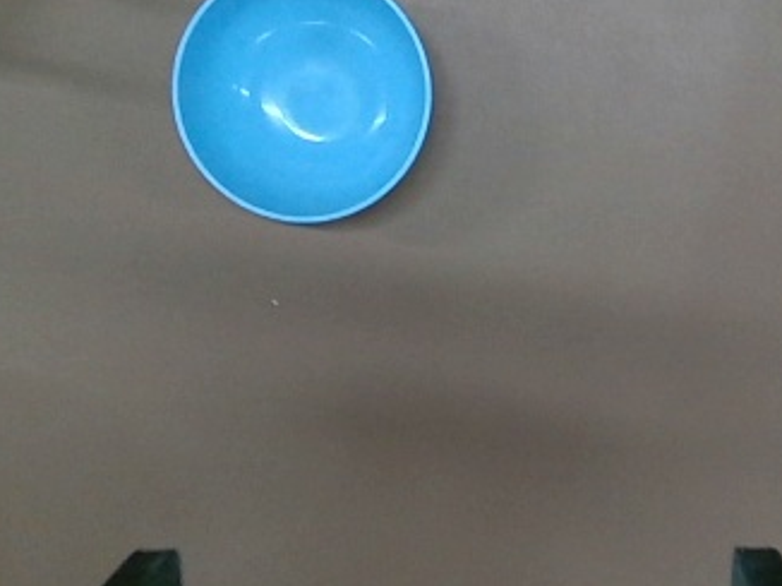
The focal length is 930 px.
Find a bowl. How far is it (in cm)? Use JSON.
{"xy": [301, 97], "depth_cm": 52.0}
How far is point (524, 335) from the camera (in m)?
0.548
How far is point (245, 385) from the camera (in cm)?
55.0
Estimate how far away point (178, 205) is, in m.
0.539
